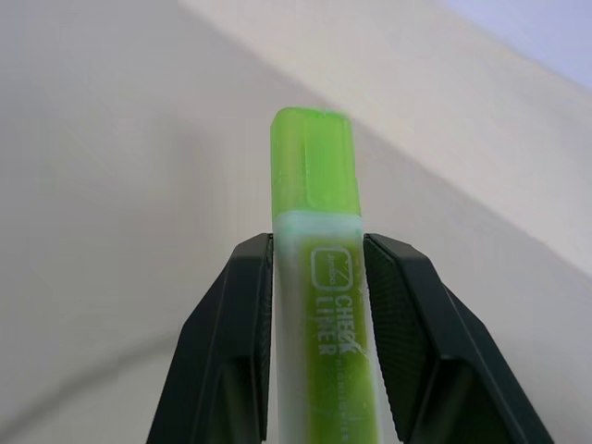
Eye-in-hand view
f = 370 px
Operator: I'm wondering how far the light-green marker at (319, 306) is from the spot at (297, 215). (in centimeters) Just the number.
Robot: 2.5
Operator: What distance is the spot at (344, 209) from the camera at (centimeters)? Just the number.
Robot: 9.9
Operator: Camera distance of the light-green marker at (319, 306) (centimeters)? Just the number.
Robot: 8.9
